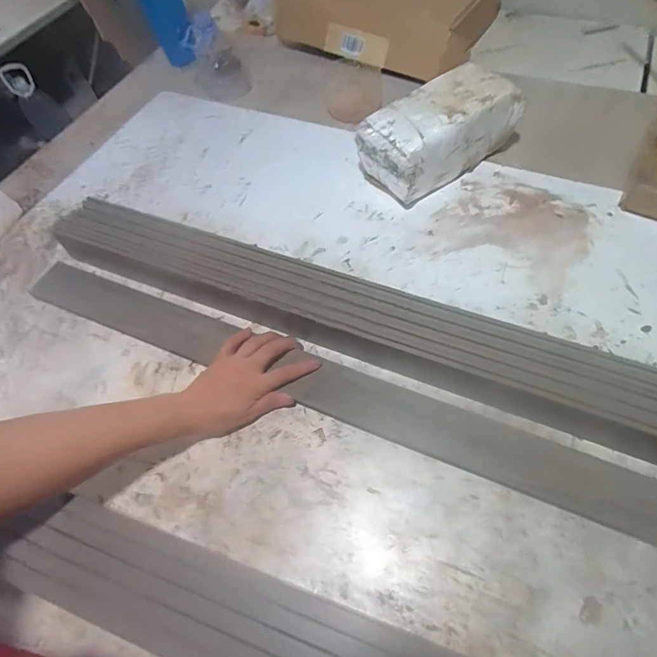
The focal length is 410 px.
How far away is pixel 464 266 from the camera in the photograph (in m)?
0.57

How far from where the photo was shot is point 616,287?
0.52 metres

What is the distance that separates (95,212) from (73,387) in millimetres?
265

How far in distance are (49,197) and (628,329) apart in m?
0.96

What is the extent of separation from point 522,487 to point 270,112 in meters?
0.83

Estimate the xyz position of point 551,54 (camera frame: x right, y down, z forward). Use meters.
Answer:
(0.478, -0.580, 0.864)

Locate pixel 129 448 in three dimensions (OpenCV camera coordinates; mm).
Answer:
(-192, 119, 413)

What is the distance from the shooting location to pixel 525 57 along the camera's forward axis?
87.6cm

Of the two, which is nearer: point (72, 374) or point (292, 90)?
point (72, 374)

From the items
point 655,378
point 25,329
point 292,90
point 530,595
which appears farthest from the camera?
point 292,90

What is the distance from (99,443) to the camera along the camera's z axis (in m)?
0.39

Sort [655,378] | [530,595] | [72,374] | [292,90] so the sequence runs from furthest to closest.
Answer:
[292,90] > [72,374] > [655,378] > [530,595]

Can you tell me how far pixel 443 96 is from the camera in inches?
24.17

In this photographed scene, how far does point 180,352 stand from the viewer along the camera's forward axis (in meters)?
0.55

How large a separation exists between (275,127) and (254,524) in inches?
28.55

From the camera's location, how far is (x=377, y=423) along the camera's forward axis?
18.38 inches

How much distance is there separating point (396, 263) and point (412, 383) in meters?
0.20

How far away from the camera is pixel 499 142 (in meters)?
0.69

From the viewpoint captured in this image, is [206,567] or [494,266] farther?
[494,266]

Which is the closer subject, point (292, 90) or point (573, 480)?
point (573, 480)

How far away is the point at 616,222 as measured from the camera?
0.58 metres

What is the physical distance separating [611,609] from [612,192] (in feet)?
1.89

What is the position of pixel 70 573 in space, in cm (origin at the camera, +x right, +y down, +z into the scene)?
(-22.0, 21.3, 36.2)
